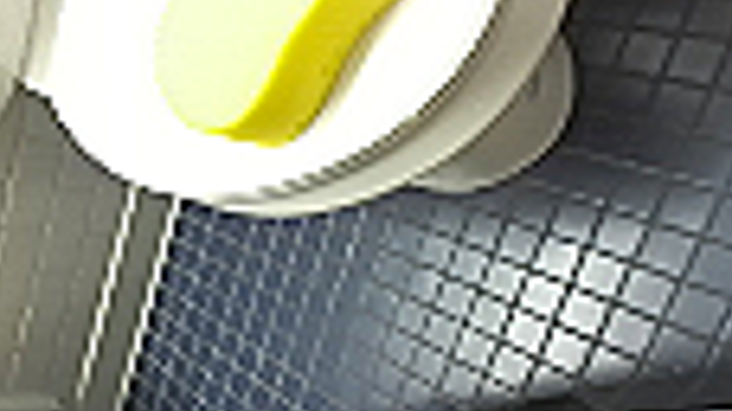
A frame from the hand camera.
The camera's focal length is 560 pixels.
(1) Estimate how far from the lens the point at column 285, row 382 is. Roughly is fine. Tell me briefly.
Solution: It's about 94 centimetres away.
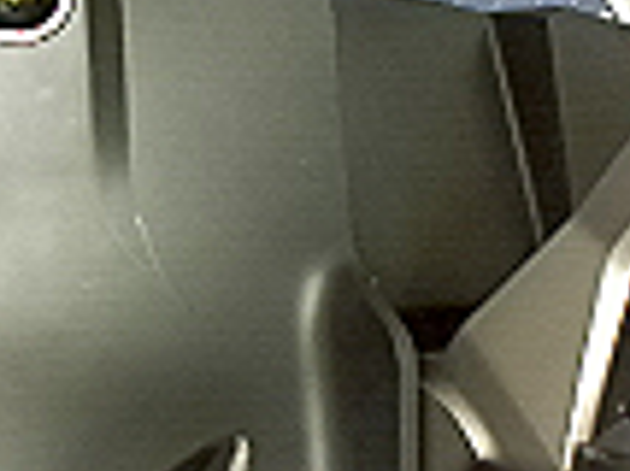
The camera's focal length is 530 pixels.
(2) Estimate how far from the lens the point at column 438, row 385 is. Roughly is fine. Tell me briefly.
Solution: It's about 25 centimetres away.
